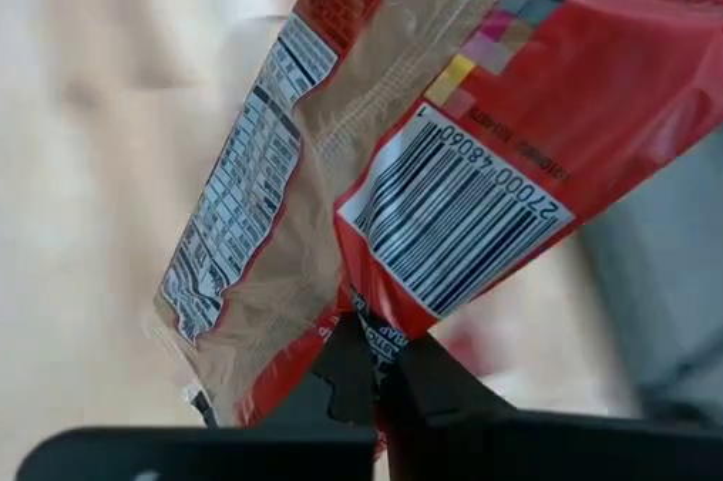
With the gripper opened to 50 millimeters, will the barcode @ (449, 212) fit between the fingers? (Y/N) Y
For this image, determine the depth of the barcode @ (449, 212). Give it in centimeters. 8.5 centimeters or so.
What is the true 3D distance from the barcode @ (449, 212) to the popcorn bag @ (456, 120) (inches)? Straight line: 0.7 inches.
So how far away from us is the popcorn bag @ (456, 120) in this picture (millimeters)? The popcorn bag @ (456, 120) sits about 84 millimeters away.
